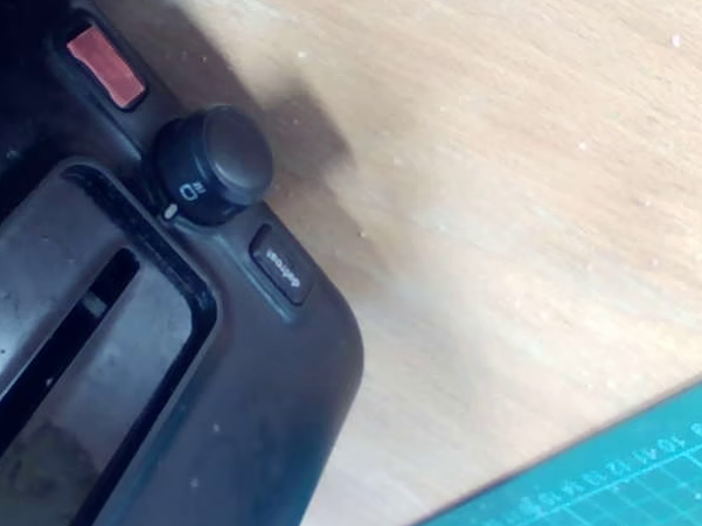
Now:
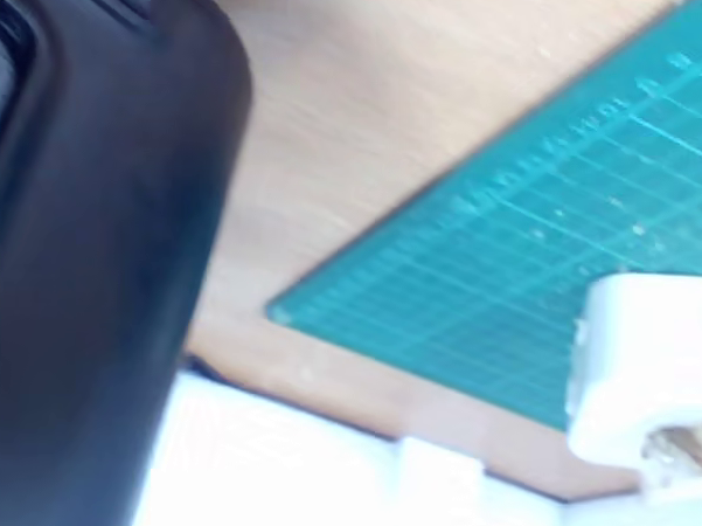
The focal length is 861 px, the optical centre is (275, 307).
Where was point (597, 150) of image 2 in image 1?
[655, 479]
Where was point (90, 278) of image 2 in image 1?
[215, 494]
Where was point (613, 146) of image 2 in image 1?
[671, 479]
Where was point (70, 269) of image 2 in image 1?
[202, 483]
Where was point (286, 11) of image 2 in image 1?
[398, 315]
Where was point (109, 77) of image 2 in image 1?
[259, 343]
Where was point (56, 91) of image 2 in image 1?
[220, 347]
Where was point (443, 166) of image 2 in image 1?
[515, 466]
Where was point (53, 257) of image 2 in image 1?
[192, 471]
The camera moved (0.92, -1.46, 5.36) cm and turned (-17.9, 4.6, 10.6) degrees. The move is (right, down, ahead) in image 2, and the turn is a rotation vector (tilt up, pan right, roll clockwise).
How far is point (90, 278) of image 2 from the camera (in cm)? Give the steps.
In image 1: (215, 494)
Lens distortion: small
With the camera's turn undone = (215, 494) rotated by (17.9, -4.6, -10.6) degrees = (157, 238)
Disparity in x = 157 - 90 = 67 px
Pixels from centre = 157 - 275 = -118 px
Depth = (focal length · move right - pixels from centre · move ahead) / disparity = (861 · 0.92 - (-118) · 5.36) / 67 = (792.12 - (-632.48)) / 67 = 1424.6 / 67 = 21.3 cm
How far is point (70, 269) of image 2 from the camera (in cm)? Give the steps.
In image 1: (202, 483)
Lens distortion: small
With the camera's turn undone = (202, 483) rotated by (17.9, -4.6, -10.6) degrees = (142, 230)
Disparity in x = 142 - 70 = 72 px
Pixels from centre = 142 - 275 = -133 px
Depth = (focal length · move right - pixels from centre · move ahead) / disparity = (861 · 0.92 - (-133) · 5.36) / 72 = (792.12 - (-712.88)) / 72 = 1505 / 72 = 20.9 cm
